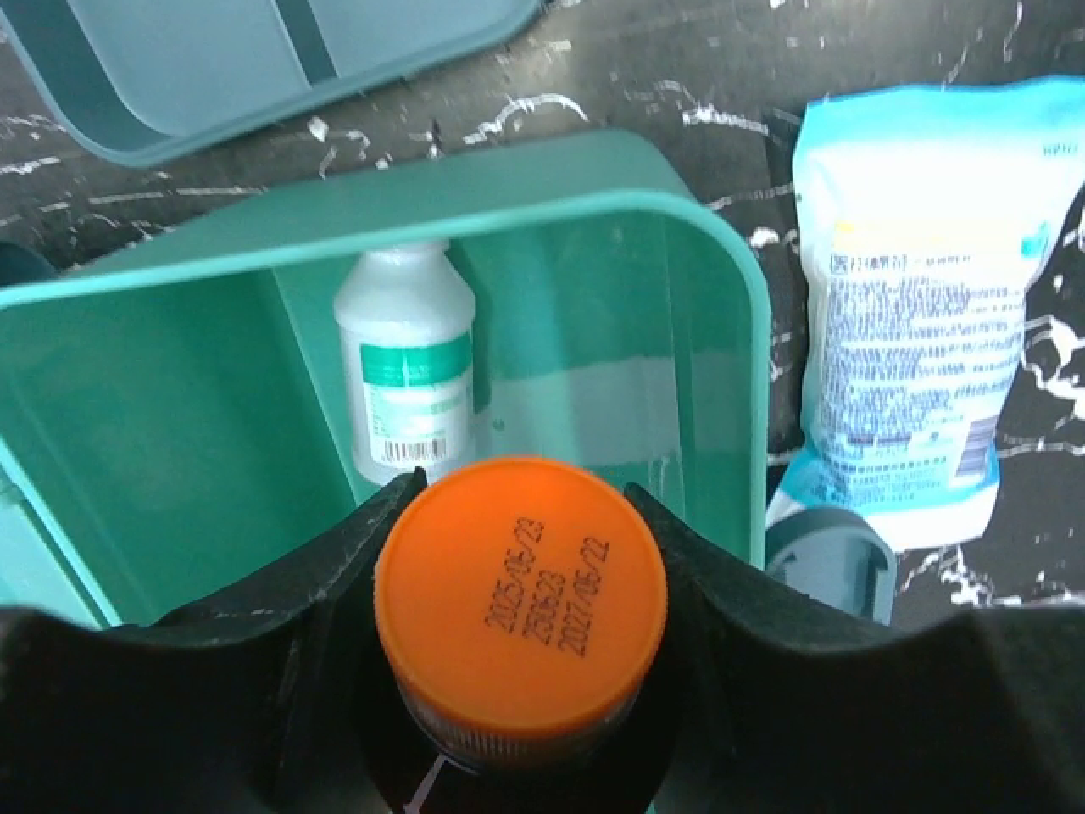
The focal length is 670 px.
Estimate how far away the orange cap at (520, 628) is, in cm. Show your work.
Real span: about 3.3 cm
Opposite edges: (520, 458), (520, 765)
Span in pixels = 765 - 458 = 307 px
Depth = focal length * real span / span in pixels = 670 * 3.3 / 307 = 7.2 cm
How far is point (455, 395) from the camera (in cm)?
22.0
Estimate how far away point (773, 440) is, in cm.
26.3
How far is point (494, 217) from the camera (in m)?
0.105
